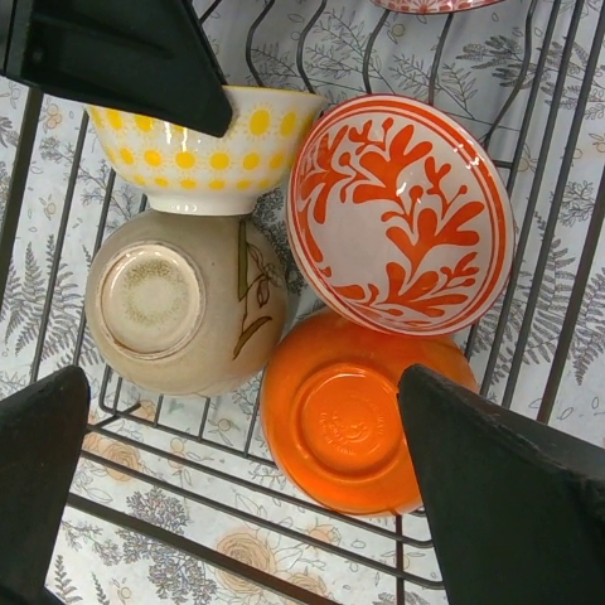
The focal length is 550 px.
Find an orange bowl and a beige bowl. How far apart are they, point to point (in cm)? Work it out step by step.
Orange bowl: at (339, 362), depth: about 25.2 cm
Beige bowl: at (187, 286), depth: about 26.7 cm
Offset in the image plane: about 8.0 cm
Depth offset = 26.7 - 25.2 = 1.5 cm
Distance = sqrt(offset in the image plane^2 + depth offset^2) = sqrt(8.0^2 + 1.5^2) = 8.1 cm
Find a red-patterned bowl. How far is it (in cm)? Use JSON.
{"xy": [398, 217], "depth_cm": 29.2}
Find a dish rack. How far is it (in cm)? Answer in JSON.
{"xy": [402, 530], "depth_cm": 31.7}
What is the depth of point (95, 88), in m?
0.197
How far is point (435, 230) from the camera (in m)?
0.288
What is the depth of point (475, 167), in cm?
26.7
